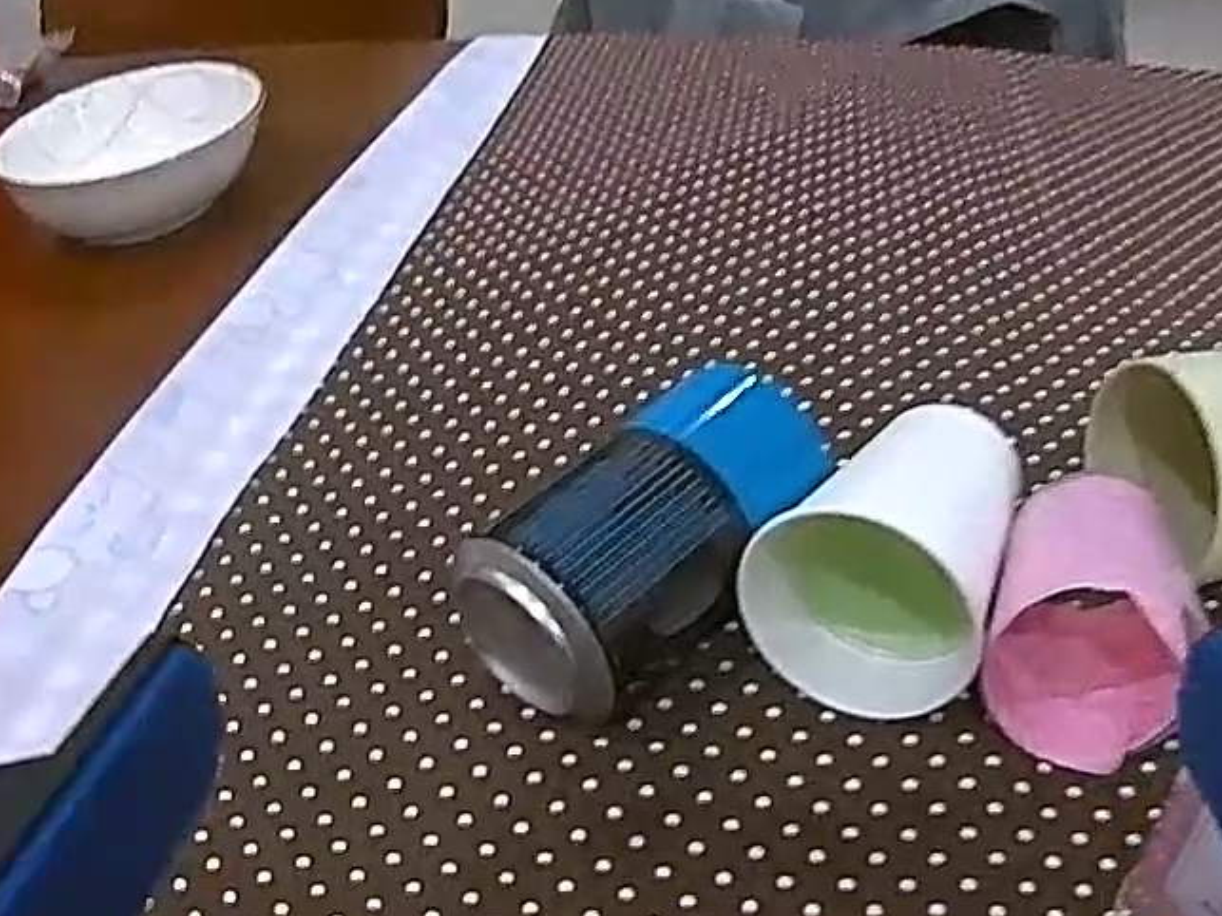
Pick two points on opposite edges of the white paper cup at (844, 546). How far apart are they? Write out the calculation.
Physical span: about 6.7 cm
Edge pixels: (763, 527), (995, 583)
Span in pixels = sqrt((995 - 763)^2 + (583 - 527)^2) = 239 px
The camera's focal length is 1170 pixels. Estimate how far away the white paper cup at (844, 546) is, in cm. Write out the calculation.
Depth = focal length * physical span / span in pixels = 1170 * 6.7 / 239 = 32.8 cm
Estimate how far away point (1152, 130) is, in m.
0.700
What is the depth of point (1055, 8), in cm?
99.4
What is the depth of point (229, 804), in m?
0.300
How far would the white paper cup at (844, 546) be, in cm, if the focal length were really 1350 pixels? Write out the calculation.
Depth = focal length * physical span / span in pixels = 1350 * 6.7 / 239 = 37.8 cm
